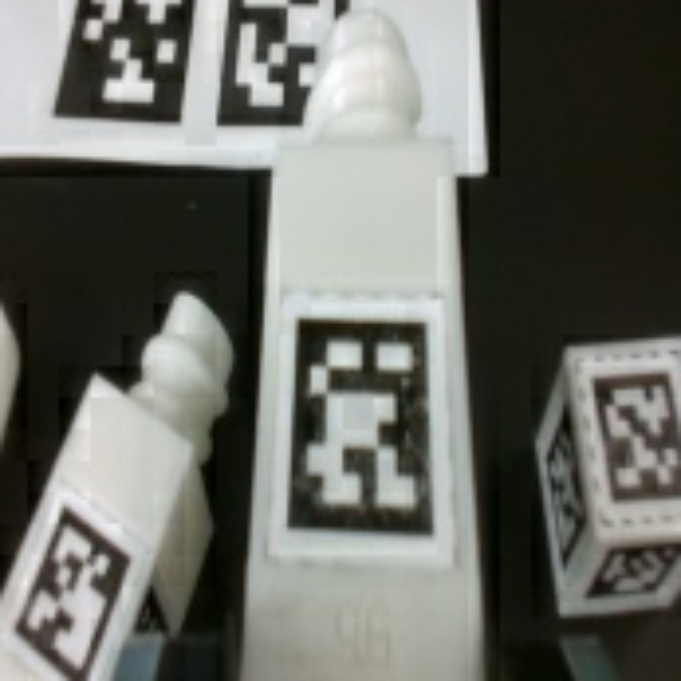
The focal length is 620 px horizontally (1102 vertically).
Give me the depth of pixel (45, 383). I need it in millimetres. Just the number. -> 195
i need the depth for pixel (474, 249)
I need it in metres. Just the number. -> 0.211
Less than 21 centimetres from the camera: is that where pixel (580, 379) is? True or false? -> true
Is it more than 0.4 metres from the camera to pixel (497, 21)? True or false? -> false
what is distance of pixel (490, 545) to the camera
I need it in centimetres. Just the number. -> 18.0
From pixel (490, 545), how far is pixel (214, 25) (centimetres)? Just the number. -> 15.2
